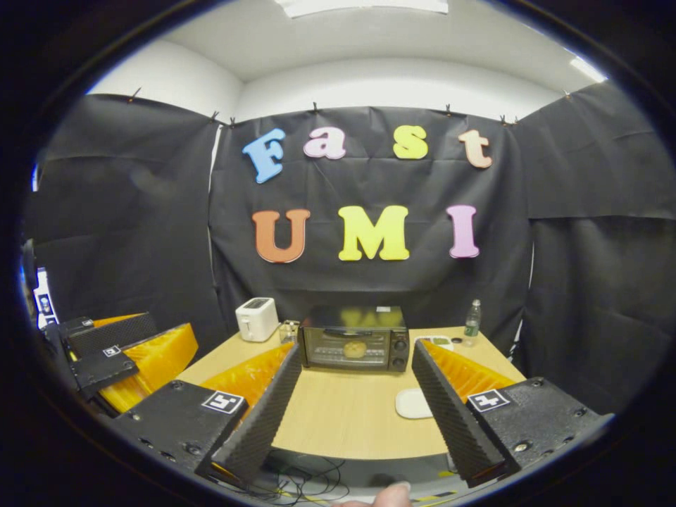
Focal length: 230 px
the table located at <338, 415> observed depth:
459 millimeters.
the bottle located at <472, 322> observed depth:
728 millimeters.
the surface at <485, 284> observed depth:
1021 millimeters.
